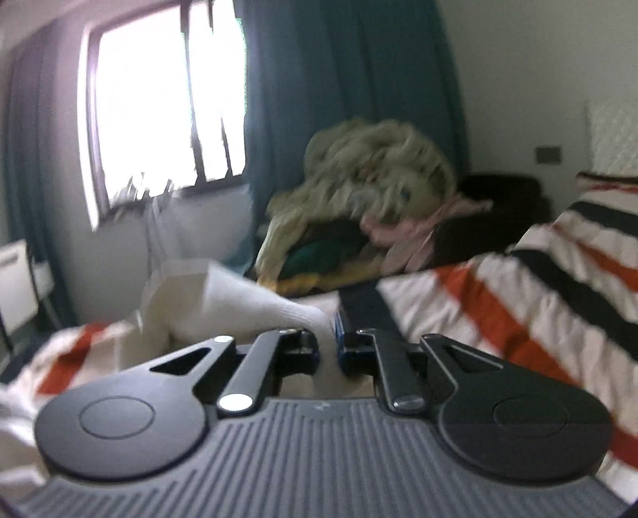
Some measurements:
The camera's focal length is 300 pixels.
**Need depth of the spot at pixel (292, 82) from the camera. Roughly is fine. Don't use digits.**
Five feet.

**Is the spot at pixel (156, 127) more remote from the camera than the spot at pixel (234, 22)? Answer yes or no.**
Yes.

**Can you tell how far the teal curtain at (339, 80) is from the camera? Roughly is fine. Don't use digits.**
Five feet.

**How much more distant from the viewpoint is the spot at pixel (325, 159) than the striped bed cover at (538, 287)? Roughly is fine. Don't use digits.**
Three feet.

**Camera-to-spot at pixel (195, 180) range? Roughly is fine. Don't use digits.**
Five feet.

**Camera-to-spot at pixel (132, 223) range? Roughly is fine. Don't use digits.**
Five feet.

**i need the depth for the spot at pixel (79, 212)
Roughly is fine. Don't use digits.**
Five feet.

